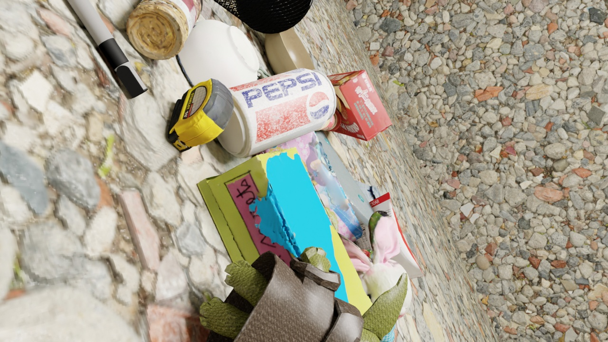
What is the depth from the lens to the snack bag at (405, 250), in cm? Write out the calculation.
Opposite edges: (378, 196), (412, 278)
Real span across the view ≈ 15.4 cm
Span in pixels = sqrt((412 - 378)^2 + (278 - 196)^2) = 89 px
Focal length ≈ 440 px
Depth = focal length * real span / span in pixels = 440 * 15.4 / 89 = 76.1 cm
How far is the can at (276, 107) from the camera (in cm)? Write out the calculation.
Opposite edges: (217, 137), (336, 104)
Real span across the view ≈ 14.5 cm
Span in pixels = sqrt((336 - 217)^2 + (137 - 104)^2) = 123 px
Depth = focal length * real span / span in pixels = 440 * 14.5 / 123 = 51.9 cm
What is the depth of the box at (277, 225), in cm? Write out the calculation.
Opposite edges: (281, 150), (362, 313)
Real span across the view ≈ 19.3 cm
Span in pixels = sqrt((362 - 281)^2 + (313 - 150)^2) = 182 px
Depth = focal length * real span / span in pixels = 440 * 19.3 / 182 = 46.7 cm
